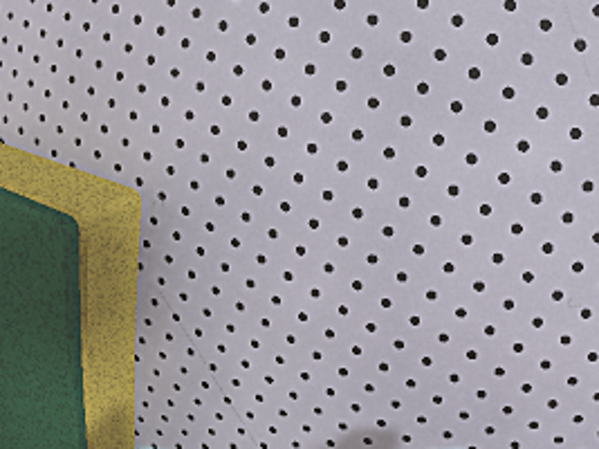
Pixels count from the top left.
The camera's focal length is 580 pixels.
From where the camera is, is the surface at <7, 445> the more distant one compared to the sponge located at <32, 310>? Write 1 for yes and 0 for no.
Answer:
1
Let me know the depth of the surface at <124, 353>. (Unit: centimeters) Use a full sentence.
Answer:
The estimated depth of the surface at <124, 353> from the camera is 17.6 centimeters.
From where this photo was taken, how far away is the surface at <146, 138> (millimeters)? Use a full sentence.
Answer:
The z-distance from the camera to the surface at <146, 138> is 156 millimeters.
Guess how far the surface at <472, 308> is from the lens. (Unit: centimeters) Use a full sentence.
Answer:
The surface at <472, 308> appears at a camera distance of 13.5 centimeters.
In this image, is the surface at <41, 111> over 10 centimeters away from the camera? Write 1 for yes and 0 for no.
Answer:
1
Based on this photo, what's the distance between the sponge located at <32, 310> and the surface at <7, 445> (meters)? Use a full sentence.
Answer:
A string stretched from the sponge located at <32, 310> to the surface at <7, 445> would measure 0.072 meters.
